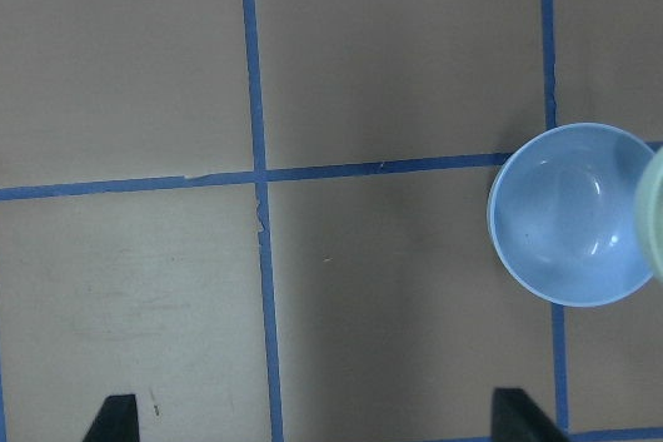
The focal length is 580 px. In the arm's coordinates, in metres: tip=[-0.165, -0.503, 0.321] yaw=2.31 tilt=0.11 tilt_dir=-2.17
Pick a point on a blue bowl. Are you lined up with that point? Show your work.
Blue bowl: pixel (561, 228)
Going straight down, the gripper lands at: (294, 262)
Offset right in the image ≈ 0.217 m
Offset up in the image ≈ 0.026 m
Image right, in the arm's axes = (cos(yaw), sin(yaw)) = (cos(2.31), sin(2.31)) = (-0.674, 0.739)
Image up, in the arm's axes = (-sin(yaw), cos(yaw)) = (-0.739, -0.674)
Move = offset right × image right + offset up × image up = 0.217 × (-0.674, 0.739) + 0.026 × (-0.739, -0.674) = (-0.165, 0.143) m
Target = tip + move = (-0.165, -0.503) + (-0.165, 0.143) = (-0.330, -0.360) m
Length of the move = √((-0.165)² + 0.143²) = 0.218 m
Lined up (within 0.02 m)? 0.218 ≥ 0.02, so no
